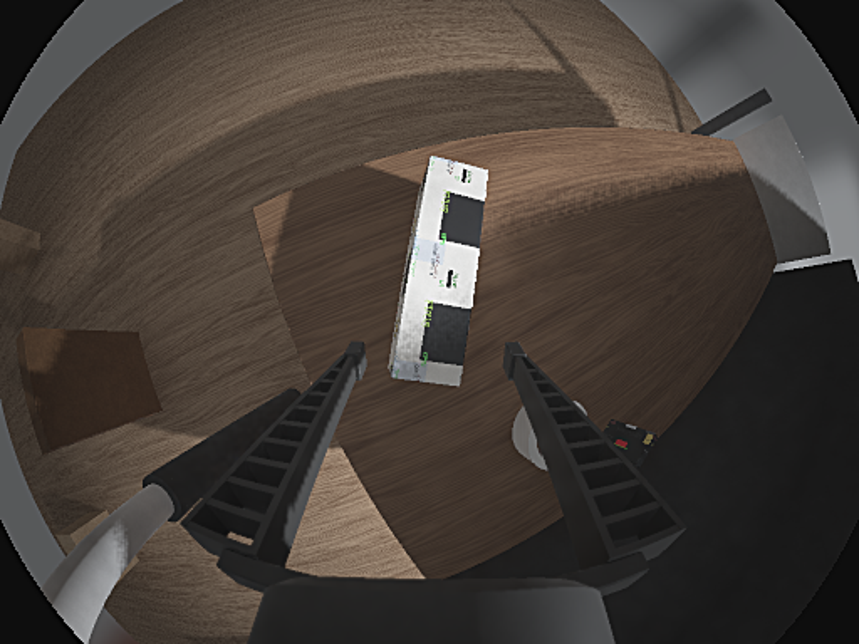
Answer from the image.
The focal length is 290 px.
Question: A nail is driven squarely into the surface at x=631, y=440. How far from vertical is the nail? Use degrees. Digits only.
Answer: 90

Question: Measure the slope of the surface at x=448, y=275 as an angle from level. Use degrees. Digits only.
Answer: 0

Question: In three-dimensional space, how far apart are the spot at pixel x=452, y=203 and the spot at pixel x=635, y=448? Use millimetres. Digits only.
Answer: 421

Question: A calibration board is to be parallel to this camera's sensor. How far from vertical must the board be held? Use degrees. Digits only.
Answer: 80

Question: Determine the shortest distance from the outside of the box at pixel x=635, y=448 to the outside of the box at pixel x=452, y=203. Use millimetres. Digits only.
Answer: 298

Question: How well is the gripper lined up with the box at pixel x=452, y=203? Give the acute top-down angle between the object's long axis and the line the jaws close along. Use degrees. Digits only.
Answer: 81

